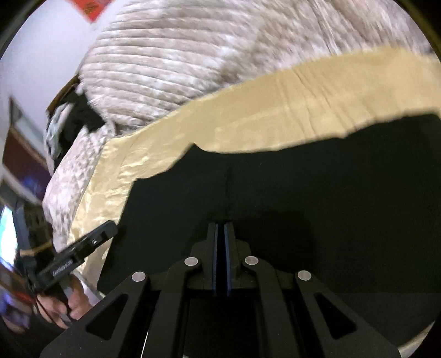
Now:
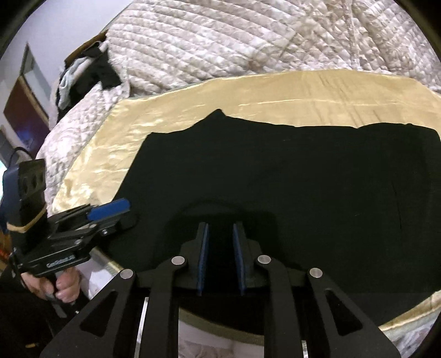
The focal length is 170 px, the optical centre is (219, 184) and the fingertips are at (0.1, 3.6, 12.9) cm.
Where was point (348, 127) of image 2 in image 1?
[333, 138]
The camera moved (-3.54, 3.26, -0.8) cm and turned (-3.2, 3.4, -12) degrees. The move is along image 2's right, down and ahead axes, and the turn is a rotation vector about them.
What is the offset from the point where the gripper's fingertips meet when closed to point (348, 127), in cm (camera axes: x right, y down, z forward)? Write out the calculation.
In image 1: (333, 138)
Lens distortion: too large to triangulate
Depth ≈ 14.2 cm
Right of the camera ≈ 14.5 cm
Down from the camera ≈ -6.4 cm
From the fingertips = (right, down, depth) − fingertips = (14.5, -6.4, 14.2) − (0.1, 3.6, 12.9) = (14.4, -10.0, 1.3) cm
If I closed now, would that point be between the fingertips? no
